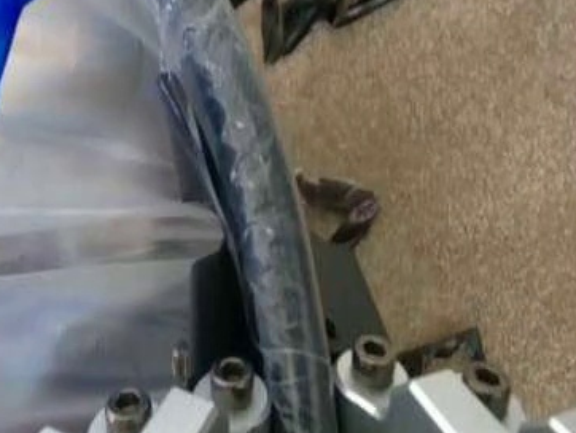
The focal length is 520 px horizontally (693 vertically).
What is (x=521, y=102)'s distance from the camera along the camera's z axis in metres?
0.372

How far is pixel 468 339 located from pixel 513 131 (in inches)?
4.25

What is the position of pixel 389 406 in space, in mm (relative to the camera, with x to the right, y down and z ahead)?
(16, 23, 86)

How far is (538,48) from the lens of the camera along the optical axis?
1.229 ft

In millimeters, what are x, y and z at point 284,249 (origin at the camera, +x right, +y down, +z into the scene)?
(-1, 4, 88)

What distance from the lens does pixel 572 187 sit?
1.146ft

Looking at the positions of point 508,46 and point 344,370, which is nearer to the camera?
point 344,370

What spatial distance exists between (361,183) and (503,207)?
95 millimetres

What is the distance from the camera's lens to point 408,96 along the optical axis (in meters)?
0.405

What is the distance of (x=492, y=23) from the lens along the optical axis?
39.1 centimetres

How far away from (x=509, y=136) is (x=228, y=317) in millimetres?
318

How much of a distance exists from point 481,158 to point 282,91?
6.40 inches

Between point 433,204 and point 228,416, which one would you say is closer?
point 228,416

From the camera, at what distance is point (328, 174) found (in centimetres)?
41.8

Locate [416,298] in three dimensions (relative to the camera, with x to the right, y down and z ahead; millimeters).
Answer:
(85, 42, 372)

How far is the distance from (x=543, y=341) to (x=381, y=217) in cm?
11.7

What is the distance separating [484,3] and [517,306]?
0.533 feet

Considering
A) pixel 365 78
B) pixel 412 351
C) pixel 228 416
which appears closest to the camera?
pixel 228 416

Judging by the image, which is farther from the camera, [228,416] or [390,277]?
[390,277]

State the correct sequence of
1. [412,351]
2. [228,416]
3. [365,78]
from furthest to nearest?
1. [365,78]
2. [412,351]
3. [228,416]

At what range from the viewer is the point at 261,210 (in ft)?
0.289

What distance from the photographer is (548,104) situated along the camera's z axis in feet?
1.197

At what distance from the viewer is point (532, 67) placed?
37.4 centimetres
